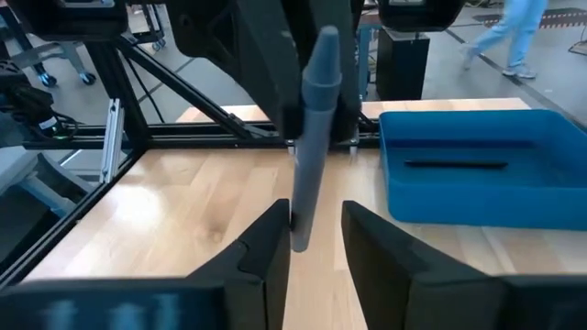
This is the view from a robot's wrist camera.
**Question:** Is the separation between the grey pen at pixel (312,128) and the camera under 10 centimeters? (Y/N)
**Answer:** Y

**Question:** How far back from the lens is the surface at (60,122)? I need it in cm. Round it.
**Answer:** 64

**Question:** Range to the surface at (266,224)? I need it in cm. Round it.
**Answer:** 8

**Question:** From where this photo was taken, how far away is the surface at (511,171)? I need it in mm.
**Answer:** 430

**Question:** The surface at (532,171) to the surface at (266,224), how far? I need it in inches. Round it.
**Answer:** 19

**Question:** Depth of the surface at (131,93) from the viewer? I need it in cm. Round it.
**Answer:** 53

